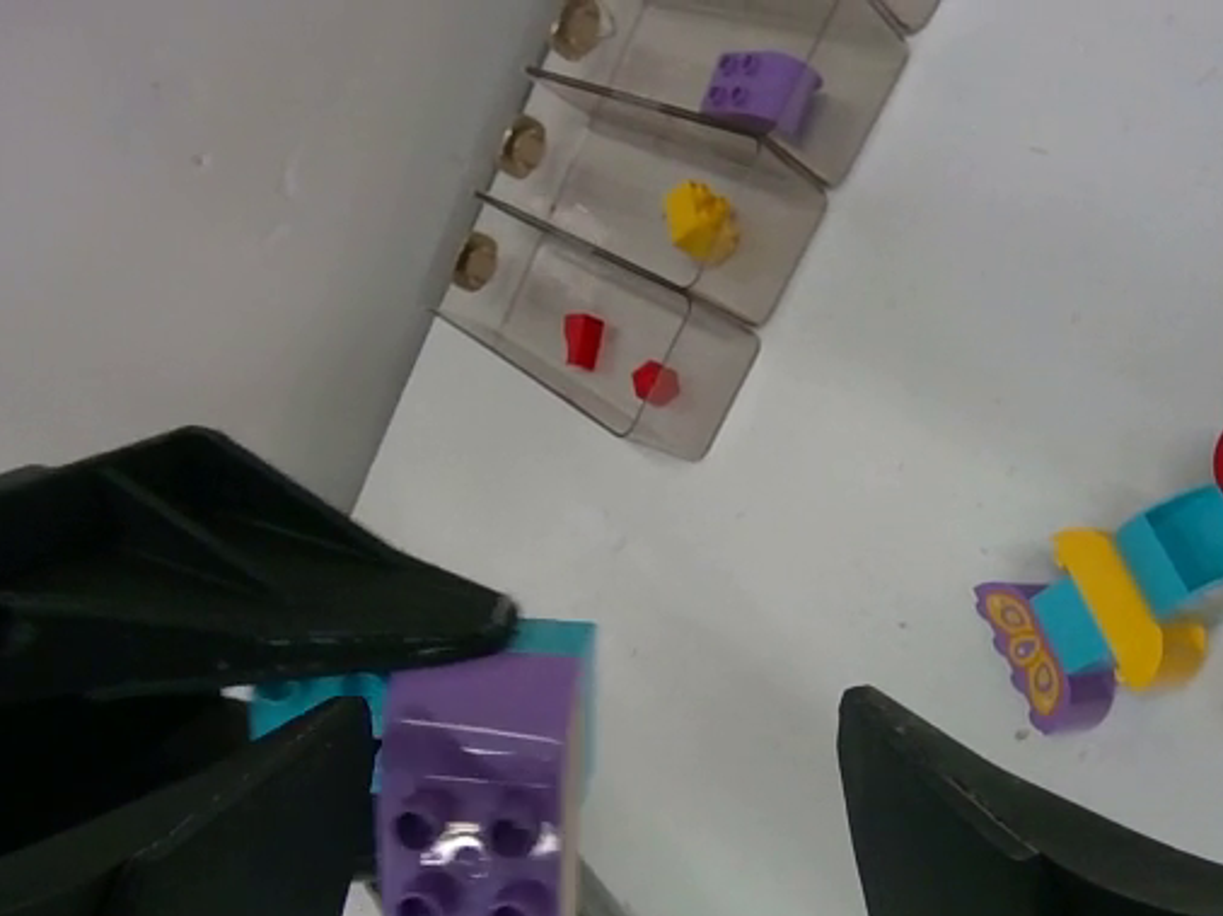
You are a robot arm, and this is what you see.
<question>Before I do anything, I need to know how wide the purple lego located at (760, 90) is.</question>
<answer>about 3.8 centimetres</answer>
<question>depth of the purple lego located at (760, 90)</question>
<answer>about 47.2 centimetres</answer>
